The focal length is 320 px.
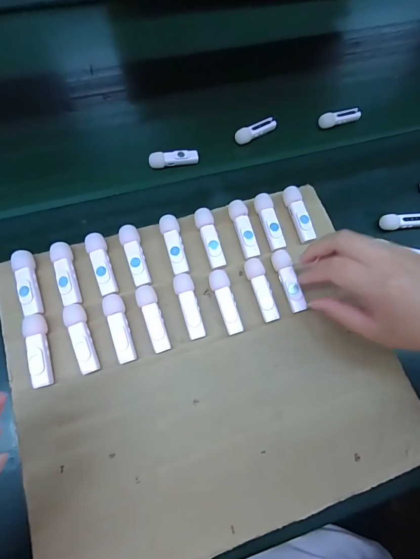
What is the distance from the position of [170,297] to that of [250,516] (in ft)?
0.656

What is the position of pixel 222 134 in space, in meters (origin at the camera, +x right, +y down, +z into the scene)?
(0.019, -0.211, 0.460)

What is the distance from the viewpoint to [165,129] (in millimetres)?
487

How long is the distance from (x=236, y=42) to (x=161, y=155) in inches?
11.68

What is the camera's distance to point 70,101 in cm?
72.9

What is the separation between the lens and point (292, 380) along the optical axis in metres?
0.300

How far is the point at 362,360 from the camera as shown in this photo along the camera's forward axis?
0.310 m

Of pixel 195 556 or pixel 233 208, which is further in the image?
pixel 233 208

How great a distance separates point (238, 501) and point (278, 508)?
0.034 m

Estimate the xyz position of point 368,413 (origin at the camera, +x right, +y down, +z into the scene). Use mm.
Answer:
(147, 124, 293)

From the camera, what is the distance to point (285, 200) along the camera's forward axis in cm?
34.9

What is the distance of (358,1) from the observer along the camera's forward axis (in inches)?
48.63

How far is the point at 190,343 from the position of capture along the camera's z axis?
0.301m

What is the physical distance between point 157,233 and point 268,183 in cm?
18.2

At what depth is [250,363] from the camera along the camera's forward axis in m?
0.299

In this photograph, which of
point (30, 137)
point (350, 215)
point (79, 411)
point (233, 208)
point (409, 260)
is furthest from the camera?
point (30, 137)

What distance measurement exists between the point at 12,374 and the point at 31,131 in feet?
2.189

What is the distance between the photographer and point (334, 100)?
50.2 cm

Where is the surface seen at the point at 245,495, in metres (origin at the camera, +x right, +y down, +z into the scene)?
(0.030, 0.182, 0.266)

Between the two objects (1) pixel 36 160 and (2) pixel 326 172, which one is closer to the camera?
(2) pixel 326 172

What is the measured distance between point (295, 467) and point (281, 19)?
25.26 inches

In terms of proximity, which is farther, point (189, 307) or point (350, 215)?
point (350, 215)

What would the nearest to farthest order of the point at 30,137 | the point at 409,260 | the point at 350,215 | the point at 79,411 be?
the point at 409,260
the point at 79,411
the point at 350,215
the point at 30,137
